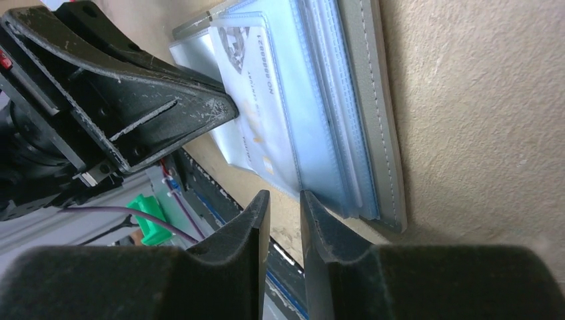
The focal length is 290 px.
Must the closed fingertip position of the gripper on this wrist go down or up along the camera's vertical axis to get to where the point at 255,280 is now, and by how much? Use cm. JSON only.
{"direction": "down", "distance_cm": 2.2}

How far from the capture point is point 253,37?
11.9 centimetres

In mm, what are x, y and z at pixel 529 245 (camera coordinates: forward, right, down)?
(82, 69, 23)

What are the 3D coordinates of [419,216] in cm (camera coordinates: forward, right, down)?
(10.9, 5.0, 2.0)

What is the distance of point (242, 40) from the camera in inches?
4.95

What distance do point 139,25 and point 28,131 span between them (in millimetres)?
142

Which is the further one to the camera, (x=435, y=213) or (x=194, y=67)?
(x=194, y=67)

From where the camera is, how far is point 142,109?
0.170 metres

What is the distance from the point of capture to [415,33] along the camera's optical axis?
0.080m

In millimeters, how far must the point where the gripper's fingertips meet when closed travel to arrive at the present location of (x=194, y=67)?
99

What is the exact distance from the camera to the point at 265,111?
0.138m

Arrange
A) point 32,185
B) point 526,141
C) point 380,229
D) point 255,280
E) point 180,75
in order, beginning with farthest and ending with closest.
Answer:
point 32,185, point 180,75, point 380,229, point 255,280, point 526,141

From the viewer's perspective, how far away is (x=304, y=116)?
0.117 meters

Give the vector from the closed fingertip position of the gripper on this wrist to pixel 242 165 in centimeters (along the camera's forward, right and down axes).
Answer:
(5.4, -3.0, -1.5)

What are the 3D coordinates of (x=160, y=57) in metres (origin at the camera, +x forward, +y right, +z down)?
(0.264, -0.117, -0.099)

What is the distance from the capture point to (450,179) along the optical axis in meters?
0.092

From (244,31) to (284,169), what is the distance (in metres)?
0.067

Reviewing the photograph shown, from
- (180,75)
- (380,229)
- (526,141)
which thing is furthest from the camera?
(180,75)

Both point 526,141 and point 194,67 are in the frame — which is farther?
point 194,67

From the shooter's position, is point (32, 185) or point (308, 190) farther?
point (32, 185)

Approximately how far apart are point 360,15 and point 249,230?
0.241ft

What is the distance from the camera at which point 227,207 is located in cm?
30.8

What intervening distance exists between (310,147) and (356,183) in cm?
2.5

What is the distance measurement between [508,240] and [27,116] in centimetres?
23.3

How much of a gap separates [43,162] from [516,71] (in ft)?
0.896

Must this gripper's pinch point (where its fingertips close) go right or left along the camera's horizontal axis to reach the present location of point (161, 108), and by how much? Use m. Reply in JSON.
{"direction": "left", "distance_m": 0.071}

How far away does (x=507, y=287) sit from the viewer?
1.23 inches
